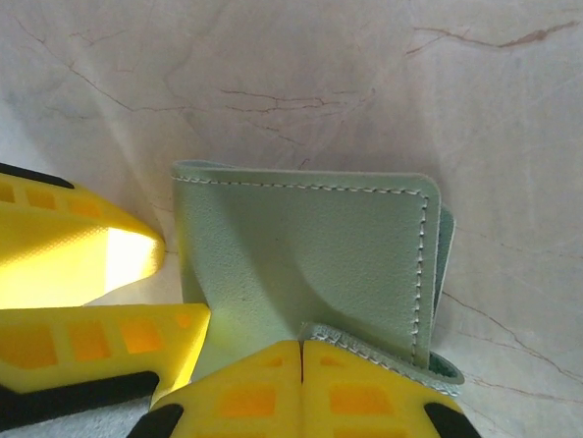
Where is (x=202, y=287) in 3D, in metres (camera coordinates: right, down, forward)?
(-0.026, 0.020, 0.113)

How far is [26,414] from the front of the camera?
0.063 m

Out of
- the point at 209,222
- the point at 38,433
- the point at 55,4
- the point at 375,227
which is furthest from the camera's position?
the point at 55,4

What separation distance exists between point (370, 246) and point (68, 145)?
122 mm

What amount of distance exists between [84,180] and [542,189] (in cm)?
14.7

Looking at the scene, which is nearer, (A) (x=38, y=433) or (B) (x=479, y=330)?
(A) (x=38, y=433)

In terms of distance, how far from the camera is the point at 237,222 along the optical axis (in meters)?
0.101

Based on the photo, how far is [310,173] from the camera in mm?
89

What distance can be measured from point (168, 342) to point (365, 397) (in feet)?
0.162

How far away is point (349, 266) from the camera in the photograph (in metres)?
0.089

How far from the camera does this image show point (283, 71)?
9.9 centimetres

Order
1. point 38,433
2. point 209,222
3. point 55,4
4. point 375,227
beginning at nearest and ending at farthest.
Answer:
point 38,433 < point 375,227 < point 209,222 < point 55,4

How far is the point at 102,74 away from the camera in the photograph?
12.7cm

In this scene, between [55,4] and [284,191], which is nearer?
[284,191]

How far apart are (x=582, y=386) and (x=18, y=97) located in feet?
0.669

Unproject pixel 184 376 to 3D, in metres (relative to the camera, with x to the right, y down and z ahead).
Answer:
(-0.025, 0.037, 0.091)

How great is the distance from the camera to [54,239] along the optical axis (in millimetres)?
113

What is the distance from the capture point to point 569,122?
7.6 cm

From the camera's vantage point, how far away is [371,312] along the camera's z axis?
0.090 meters

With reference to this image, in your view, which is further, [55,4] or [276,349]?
[55,4]

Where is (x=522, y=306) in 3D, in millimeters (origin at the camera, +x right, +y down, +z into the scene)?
(55, 21, 90)

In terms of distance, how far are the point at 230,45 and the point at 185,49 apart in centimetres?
1.6

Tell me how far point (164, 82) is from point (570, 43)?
10.3 centimetres
